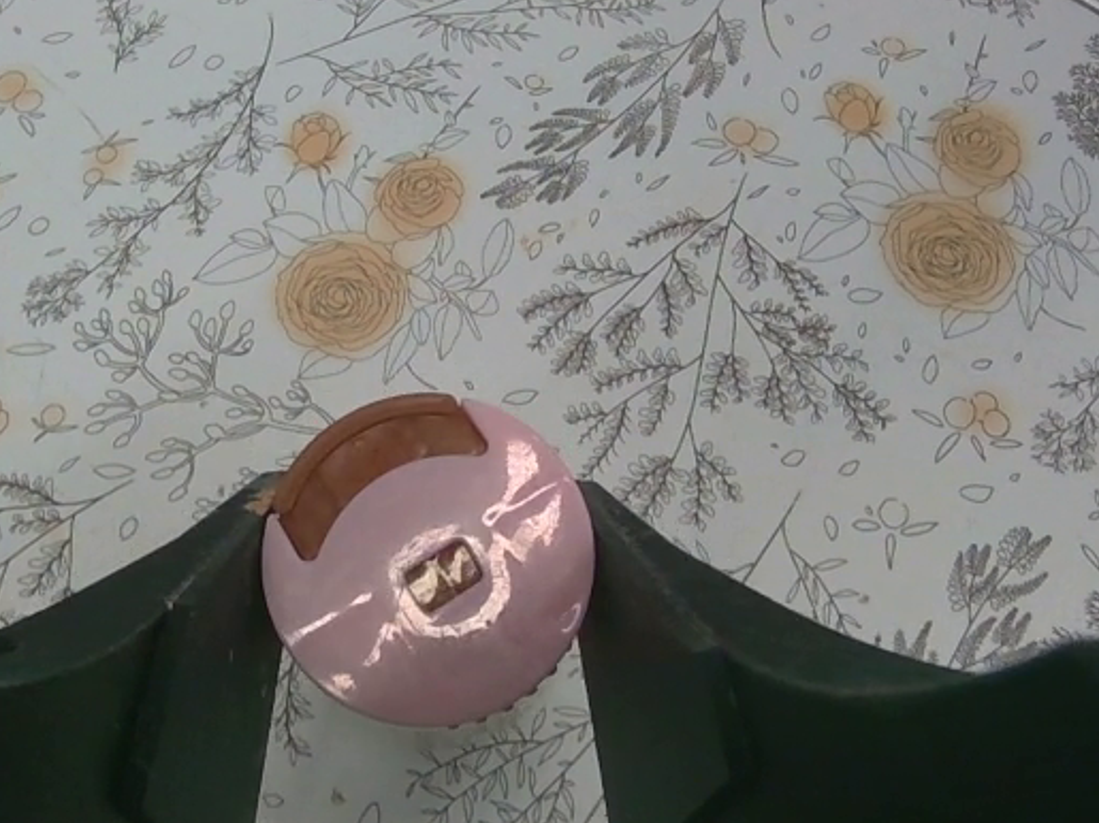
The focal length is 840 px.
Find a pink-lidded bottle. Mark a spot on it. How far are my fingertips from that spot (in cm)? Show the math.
Where the fingertips would meet: pixel (430, 499), depth ≈ 14.9 cm
Pink-lidded bottle: pixel (427, 529), depth ≈ 11.8 cm
Ahead = object depth - fingertip depth = 11.8 - 14.9 = -3.1 cm
Right of the fingertips ≈ 0.0 cm
Down from the fingertips ≈ 0.1 cm
Total distance = √(ahead² + right² + down²) = √((-3.1)² + 0.0² + 0.1²) = 3.1 cm
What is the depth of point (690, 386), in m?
0.236
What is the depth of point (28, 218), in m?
0.260
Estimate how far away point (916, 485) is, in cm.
22.5
